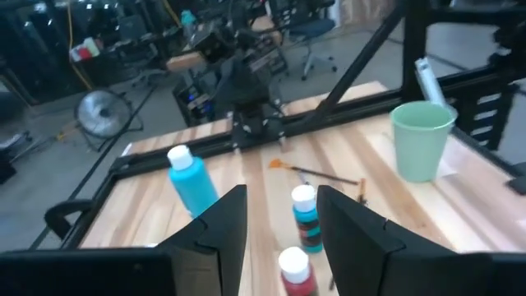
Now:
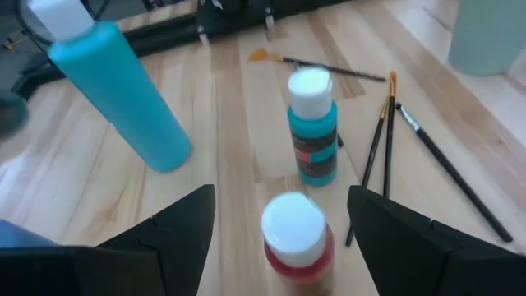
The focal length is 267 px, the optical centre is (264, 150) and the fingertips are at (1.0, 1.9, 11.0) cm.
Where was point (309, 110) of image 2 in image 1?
[304, 207]
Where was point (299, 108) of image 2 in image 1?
[298, 205]
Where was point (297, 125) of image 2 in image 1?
[298, 215]
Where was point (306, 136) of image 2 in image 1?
[303, 221]
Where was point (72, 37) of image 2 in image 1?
[183, 168]
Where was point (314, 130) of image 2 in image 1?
[307, 217]
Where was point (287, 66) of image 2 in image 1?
[294, 172]
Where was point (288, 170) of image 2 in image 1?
[294, 242]
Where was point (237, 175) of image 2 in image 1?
[263, 246]
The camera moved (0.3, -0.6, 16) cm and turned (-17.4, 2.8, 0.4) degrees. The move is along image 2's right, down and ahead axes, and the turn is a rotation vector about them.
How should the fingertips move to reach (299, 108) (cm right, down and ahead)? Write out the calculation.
In image 1: (298, 205)
Lens distortion: small
Corrected for the turn = (298, 205) rotated by (17.4, -2.8, -0.4) degrees = (284, 123)
Shift in x = 284 - 299 = -15 px
Pixels from centre = 284 - 264 = 20 px
Depth = (focal length * move right - pixels from centre * move ahead) / shift = (267 * 0.3 - 20 * 16) / (-15) = (80.1 - 320) / (-15) = -239.9 / (-15) = 16.0 cm
Right of the camera = (x - centre x) * depth / focal length = (299 - 264) * 16.0 / 267 = 2.1 cm
Down from the camera = (y - centre y) * depth / focal length = (108 - 150) * 16.0 / 267 = -2.5 cm
Offset = (right, down, depth) - fingertips = (2.1, -2.5, 16.0) - (1.0, 1.9, 11.0) = (1.1, -4.4, 5.0) cm
Between the fingers? no
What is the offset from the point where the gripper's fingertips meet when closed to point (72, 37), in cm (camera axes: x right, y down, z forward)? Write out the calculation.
In image 1: (183, 168)
Lens distortion: small
Corrected for the turn = (183, 168) rotated by (17.4, -2.8, -0.4) degrees = (166, 86)
Shift in x = 166 - 72 = 94 px
Pixels from centre = 166 - 264 = -98 px
Depth = (focal length * move right - pixels from centre * move ahead) / shift = (267 * 0.3 - (-98) * 16) / 94 = (80.1 - (-1568)) / 94 = 1648.1 / 94 = 17.5 cm
Right of the camera ≈ -12.8 cm
Down from the camera ≈ -7.6 cm
Offset = (right, down, depth) - fingertips = (-12.8, -7.6, 17.5) - (1.0, 1.9, 11.0) = (-13.8, -9.5, 6.5) cm
Between the fingers? no
